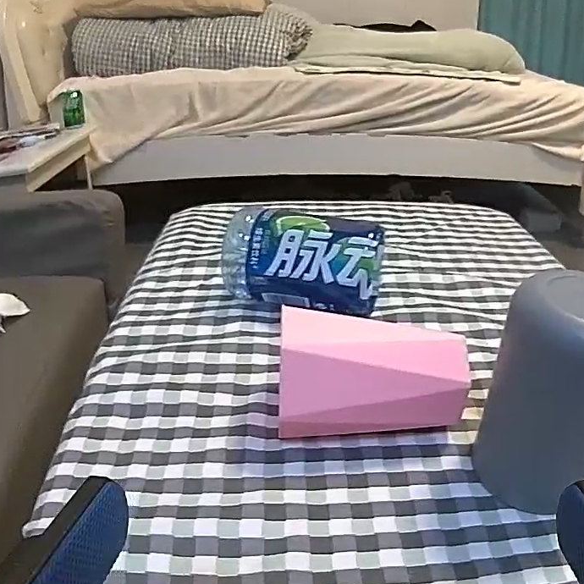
The width across the pink faceted box works out to 5.6 cm.
The length of the pink faceted box is about 9.4 cm.
The estimated depth of the blue bottle pack from the camera is 35.5 cm.
Relative to the camera, the pink faceted box sits at a depth of 24.7 cm.
The distance of the grey-blue cup at pixel 574,355 from the pink faceted box at pixel 353,375 is about 10.3 cm.
